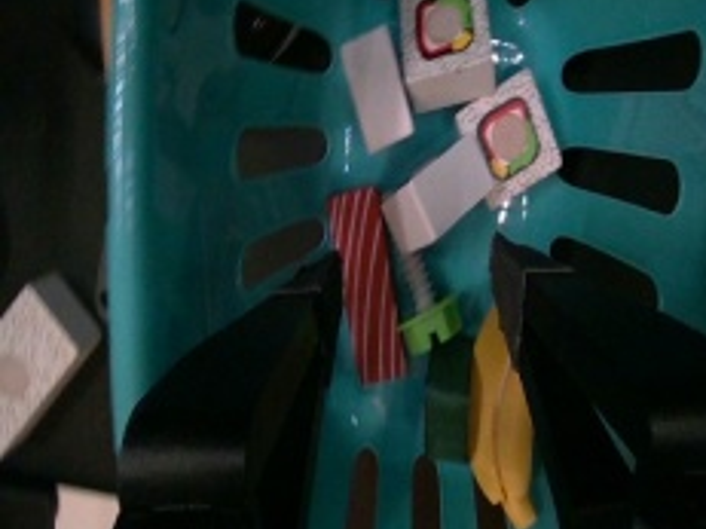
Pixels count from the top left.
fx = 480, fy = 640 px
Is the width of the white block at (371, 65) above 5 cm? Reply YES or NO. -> NO.
